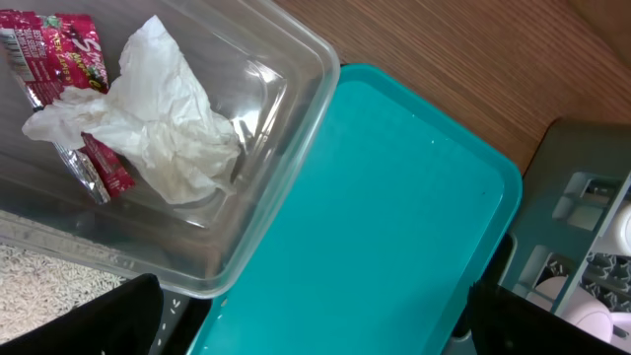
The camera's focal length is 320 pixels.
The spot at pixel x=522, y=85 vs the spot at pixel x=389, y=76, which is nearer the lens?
spot at pixel x=389, y=76
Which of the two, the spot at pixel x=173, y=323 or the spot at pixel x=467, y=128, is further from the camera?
spot at pixel x=467, y=128
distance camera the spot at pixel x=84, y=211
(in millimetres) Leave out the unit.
264
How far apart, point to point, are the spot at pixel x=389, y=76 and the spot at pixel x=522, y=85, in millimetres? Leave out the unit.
188
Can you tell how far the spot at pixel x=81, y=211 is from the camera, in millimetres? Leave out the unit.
263
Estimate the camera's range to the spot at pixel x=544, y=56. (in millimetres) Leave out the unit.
396
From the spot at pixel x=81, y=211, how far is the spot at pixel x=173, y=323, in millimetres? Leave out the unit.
127
